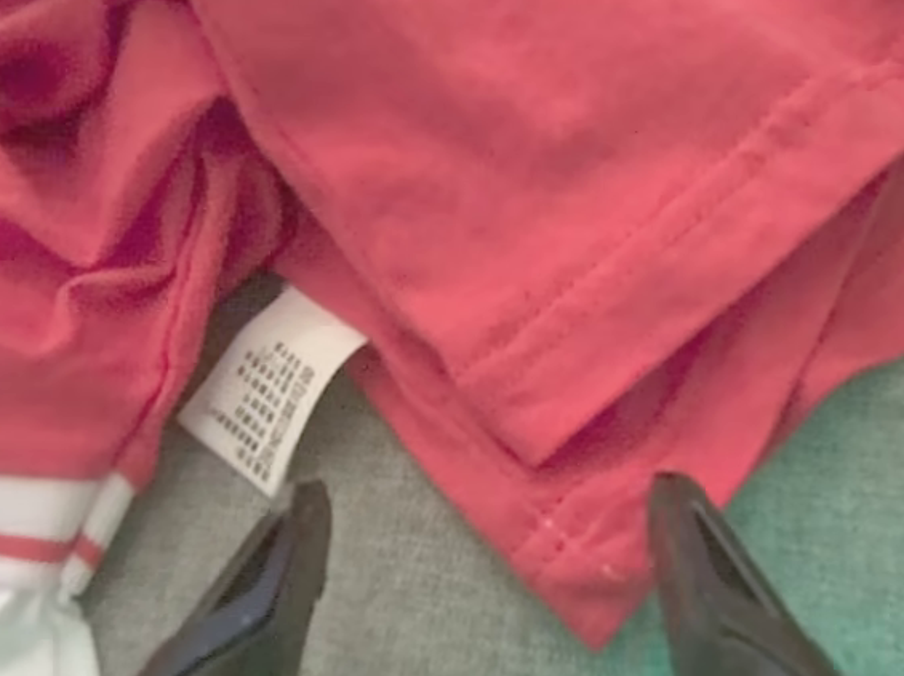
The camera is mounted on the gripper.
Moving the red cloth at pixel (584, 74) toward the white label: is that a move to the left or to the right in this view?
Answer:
left
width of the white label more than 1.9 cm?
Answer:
yes
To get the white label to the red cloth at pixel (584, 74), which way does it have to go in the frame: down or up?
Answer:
up
